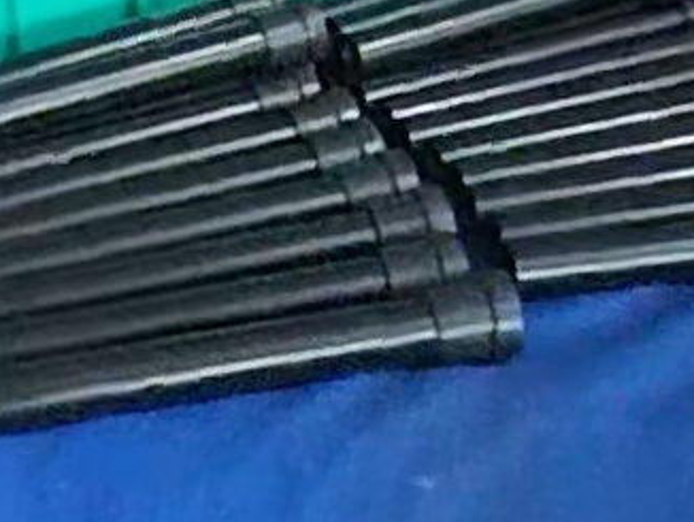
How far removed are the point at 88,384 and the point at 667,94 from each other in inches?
13.64

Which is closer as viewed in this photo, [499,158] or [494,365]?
[494,365]

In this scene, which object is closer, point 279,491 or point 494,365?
point 279,491

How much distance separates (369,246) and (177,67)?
0.172 metres

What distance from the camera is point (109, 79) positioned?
0.649 metres

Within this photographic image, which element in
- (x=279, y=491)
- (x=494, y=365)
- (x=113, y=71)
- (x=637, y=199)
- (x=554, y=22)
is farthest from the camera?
(x=554, y=22)

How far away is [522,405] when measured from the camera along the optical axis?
0.495 m

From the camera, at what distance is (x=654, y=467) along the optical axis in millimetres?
459

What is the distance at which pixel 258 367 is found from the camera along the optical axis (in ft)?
1.634

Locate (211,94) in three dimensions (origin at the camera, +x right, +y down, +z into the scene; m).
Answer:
(-0.068, -0.084, 0.661)

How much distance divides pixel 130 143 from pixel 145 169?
2.2cm

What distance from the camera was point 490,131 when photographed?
2.126 feet

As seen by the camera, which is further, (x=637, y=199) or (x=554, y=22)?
(x=554, y=22)

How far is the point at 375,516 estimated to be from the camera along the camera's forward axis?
1.476ft

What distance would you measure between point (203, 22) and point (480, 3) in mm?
159

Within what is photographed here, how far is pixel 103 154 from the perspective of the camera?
0.623 m

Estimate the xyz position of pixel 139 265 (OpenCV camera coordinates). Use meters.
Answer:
(-0.086, 0.002, 0.553)

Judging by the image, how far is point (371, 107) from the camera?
0.667 meters

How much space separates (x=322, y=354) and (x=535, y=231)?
0.411ft

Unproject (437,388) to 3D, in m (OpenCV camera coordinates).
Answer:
(0.035, 0.049, 0.504)

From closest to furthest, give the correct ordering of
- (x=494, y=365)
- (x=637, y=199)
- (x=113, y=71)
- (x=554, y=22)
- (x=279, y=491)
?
(x=279, y=491), (x=494, y=365), (x=637, y=199), (x=113, y=71), (x=554, y=22)

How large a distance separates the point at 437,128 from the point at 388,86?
46 mm

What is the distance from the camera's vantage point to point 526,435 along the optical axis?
480mm
